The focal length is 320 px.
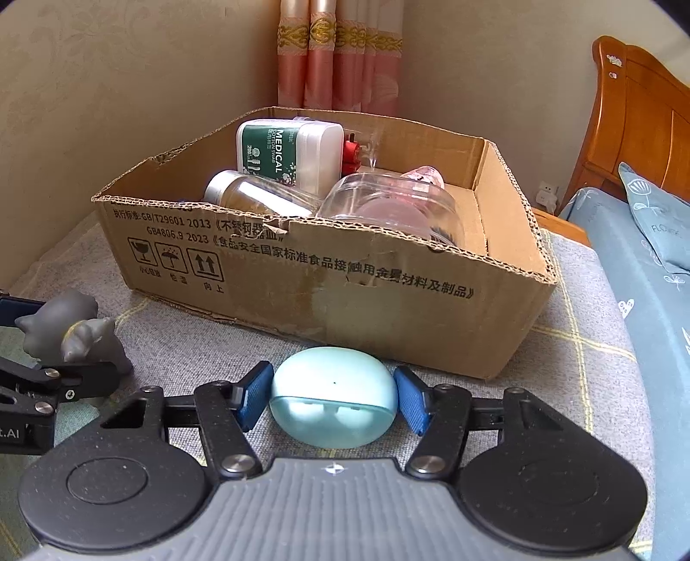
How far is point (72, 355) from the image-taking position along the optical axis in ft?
0.371

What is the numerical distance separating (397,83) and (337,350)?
952 mm

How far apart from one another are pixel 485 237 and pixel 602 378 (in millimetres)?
147

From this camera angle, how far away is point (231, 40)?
406mm

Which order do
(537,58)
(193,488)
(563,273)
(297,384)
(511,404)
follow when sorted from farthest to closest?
(537,58), (563,273), (297,384), (511,404), (193,488)

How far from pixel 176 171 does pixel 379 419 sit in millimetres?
224

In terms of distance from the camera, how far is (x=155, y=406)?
76 mm

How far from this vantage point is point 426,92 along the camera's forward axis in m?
0.986

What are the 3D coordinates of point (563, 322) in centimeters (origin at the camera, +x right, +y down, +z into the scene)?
(17.6, 2.0, 19.9)

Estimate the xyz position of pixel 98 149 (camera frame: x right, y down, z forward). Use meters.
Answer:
(-0.277, -0.175, 0.276)

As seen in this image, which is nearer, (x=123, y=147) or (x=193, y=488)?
(x=193, y=488)

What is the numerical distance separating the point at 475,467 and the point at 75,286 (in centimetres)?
28.1

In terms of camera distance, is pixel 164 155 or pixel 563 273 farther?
pixel 563 273

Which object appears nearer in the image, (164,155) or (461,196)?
(164,155)

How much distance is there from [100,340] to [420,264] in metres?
0.153

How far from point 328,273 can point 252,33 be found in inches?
23.40

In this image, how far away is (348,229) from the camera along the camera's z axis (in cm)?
11.9

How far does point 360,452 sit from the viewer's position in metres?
0.130

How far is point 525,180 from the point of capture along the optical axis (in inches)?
41.80

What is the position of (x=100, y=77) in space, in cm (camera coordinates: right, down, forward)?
(-26.8, -25.2, 22.9)

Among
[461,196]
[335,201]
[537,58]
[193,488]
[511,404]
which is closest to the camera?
[193,488]

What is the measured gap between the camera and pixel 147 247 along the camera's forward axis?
16.0cm

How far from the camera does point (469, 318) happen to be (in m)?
0.132
